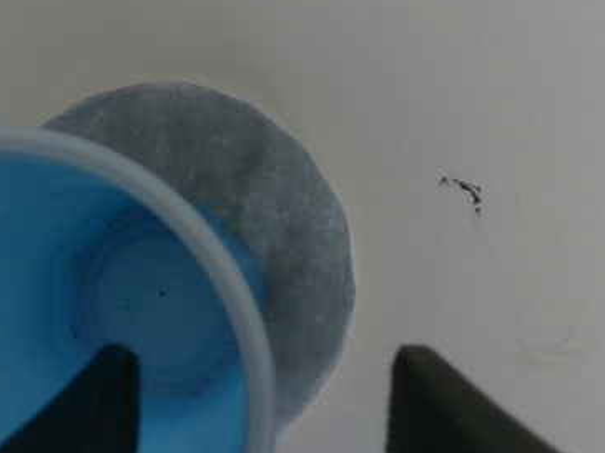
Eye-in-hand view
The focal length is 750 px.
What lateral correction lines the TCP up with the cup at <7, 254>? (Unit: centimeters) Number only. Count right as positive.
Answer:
-5.3
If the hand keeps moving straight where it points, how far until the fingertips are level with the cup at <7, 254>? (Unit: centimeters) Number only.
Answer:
5.0
